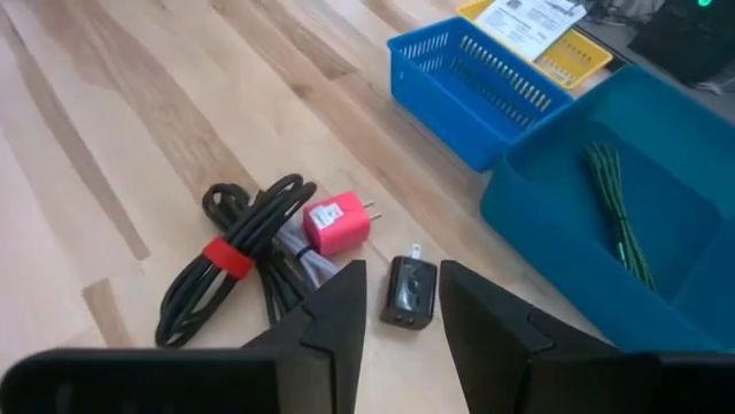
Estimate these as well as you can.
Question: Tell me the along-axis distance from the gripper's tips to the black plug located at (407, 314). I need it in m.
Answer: 0.102

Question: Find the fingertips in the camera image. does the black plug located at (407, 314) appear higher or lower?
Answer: lower

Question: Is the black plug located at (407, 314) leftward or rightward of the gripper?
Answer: right

